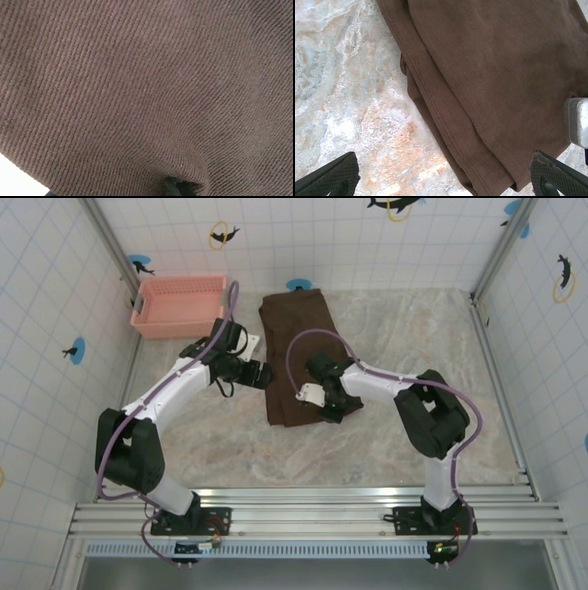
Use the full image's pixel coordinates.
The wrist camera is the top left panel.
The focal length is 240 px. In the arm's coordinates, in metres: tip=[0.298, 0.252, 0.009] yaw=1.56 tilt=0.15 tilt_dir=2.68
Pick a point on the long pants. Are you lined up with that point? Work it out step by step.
Long pants: pixel (117, 67)
Where the gripper would land: (118, 191)
Error right in the image ≈ -0.002 m
Error up in the image ≈ 0.051 m
Image right, in the arm's axes = (cos(yaw), sin(yaw)) = (cos(1.56), sin(1.56)) = (0.011, 1.000)
Image up, in the arm's axes = (-sin(yaw), cos(yaw)) = (-1.000, 0.011)
Move = error right × image right + error up × image up = -0.002 × (0.011, 1.000) + 0.051 × (-1.000, 0.011) = (-0.051, -0.001) m
Goal = tip + move = (0.298, 0.252) + (-0.051, -0.001) = (0.247, 0.251) m
Distance to move = √((-0.051)² + (-0.001)²) = 0.051 m
Lined up (within 0.02 m)? 0.051 ≥ 0.02, so no
